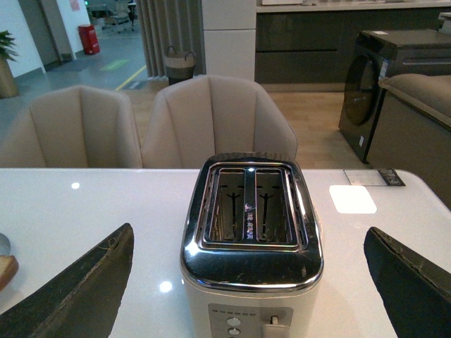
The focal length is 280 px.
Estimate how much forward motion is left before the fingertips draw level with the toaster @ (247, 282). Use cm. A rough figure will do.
Close to 10 centimeters.
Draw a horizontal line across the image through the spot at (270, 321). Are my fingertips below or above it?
In the image, the fingertips are above the spot at (270, 321).
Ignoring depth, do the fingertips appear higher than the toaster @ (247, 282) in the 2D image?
Yes.
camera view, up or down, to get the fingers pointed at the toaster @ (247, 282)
The gripper should go down.
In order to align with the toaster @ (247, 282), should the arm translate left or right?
Right!
